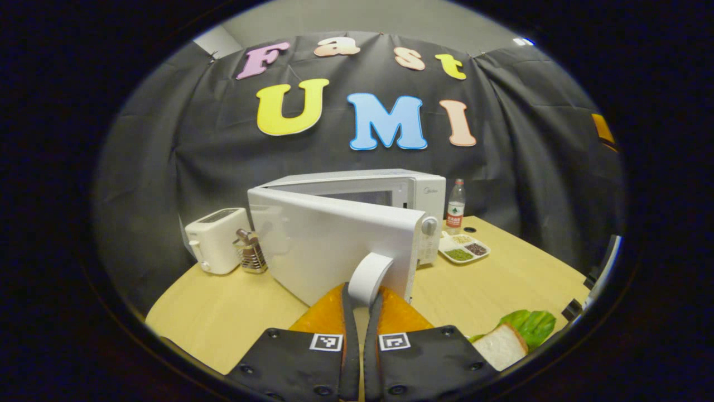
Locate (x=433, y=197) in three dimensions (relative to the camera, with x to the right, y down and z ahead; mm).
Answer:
(173, -14, 380)

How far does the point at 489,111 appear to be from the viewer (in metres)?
0.758

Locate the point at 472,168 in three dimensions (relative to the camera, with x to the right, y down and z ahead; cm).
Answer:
(62.1, -21.4, 79.8)

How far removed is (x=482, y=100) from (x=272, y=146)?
1.267 m

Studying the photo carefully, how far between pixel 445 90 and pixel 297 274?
1153 mm

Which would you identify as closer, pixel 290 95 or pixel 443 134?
pixel 290 95

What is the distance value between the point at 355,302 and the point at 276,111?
0.830 meters

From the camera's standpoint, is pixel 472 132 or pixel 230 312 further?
pixel 472 132

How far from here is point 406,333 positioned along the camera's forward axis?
6.5cm

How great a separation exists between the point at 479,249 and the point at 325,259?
0.540 m

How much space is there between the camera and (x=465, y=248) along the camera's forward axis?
1.631 ft

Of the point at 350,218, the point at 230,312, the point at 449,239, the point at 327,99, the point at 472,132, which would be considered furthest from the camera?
the point at 472,132

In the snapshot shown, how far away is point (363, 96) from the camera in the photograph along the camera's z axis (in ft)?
2.291

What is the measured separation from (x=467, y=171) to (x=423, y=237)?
2.089 ft

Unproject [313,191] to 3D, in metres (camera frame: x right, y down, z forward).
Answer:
(-0.089, -0.028, 0.357)

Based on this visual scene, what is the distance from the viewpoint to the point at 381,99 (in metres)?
0.711

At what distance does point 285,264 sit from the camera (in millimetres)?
271

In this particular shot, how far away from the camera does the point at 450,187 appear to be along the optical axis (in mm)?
806

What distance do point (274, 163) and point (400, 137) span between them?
22.65 inches

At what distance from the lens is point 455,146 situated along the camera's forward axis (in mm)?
780

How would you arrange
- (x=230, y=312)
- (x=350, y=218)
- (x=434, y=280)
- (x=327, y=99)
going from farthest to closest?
1. (x=327, y=99)
2. (x=434, y=280)
3. (x=230, y=312)
4. (x=350, y=218)

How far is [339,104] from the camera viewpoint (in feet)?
2.253

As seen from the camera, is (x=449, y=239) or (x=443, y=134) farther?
(x=443, y=134)
